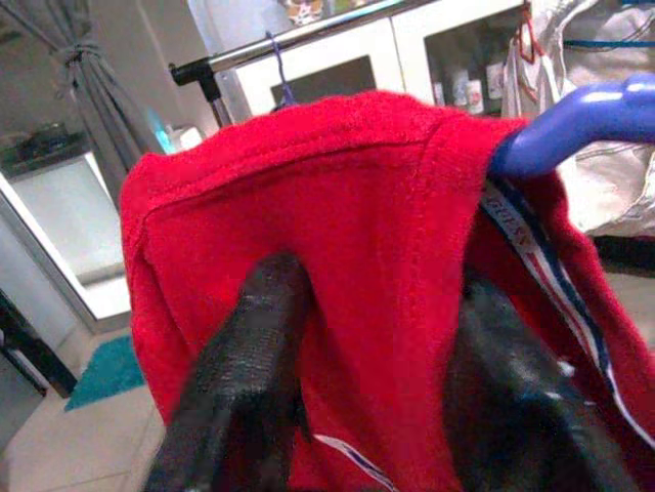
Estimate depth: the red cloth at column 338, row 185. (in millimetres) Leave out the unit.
77

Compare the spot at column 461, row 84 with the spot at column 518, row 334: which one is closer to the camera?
spot at column 518, row 334

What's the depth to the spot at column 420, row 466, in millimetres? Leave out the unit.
86

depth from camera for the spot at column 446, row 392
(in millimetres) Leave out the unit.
73

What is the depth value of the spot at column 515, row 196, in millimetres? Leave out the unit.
70

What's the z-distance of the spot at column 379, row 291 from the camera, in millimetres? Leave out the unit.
77

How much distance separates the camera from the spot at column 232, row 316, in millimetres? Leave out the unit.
80

